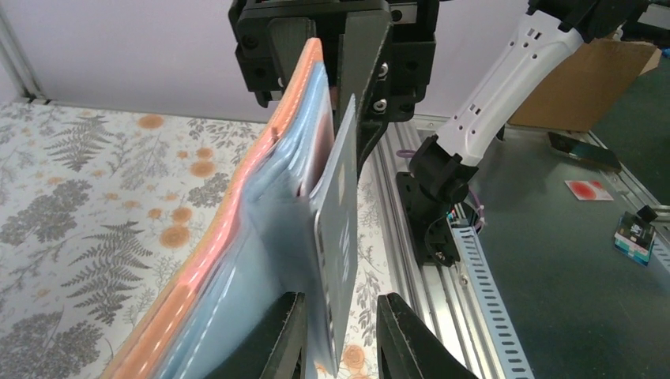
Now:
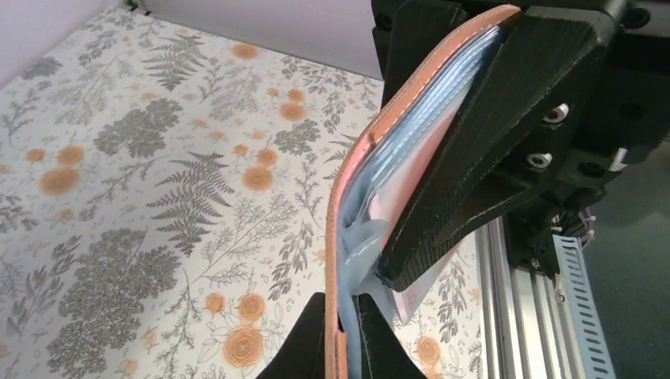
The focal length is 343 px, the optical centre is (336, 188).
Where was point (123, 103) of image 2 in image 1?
[27, 192]
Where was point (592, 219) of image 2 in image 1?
[482, 207]
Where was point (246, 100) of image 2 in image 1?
[157, 166]
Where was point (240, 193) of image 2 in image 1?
[158, 253]
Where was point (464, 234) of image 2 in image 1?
moved
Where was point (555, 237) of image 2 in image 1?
[453, 230]
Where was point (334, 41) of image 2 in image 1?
[236, 98]
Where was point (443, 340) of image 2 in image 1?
[366, 344]
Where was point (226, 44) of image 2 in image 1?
[131, 118]
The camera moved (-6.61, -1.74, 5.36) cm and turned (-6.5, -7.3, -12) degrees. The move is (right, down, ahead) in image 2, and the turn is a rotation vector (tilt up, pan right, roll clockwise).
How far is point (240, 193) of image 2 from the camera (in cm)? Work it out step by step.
Match in image 1: (158, 253)
Lens distortion: small
With the camera's turn undone = (158, 253) rotated by (6.5, 7.3, 12) degrees = (206, 180)
Disparity in x = 206 − 240 = -34 px
Pixels from centre = 206 − 336 = -130 px
Depth = (focal length × move right − pixels from centre × move ahead) / disparity = (343 × (-6.61) − (-130) × 5.36) / (-34) = (-2267.23 − (-696.8)) / (-34) = -1570.43 / (-34) = 46.2 cm
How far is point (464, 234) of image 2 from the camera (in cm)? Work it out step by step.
Match in image 1: it moved, so can't triangulate
Depth by eye ≈ 10.8 cm
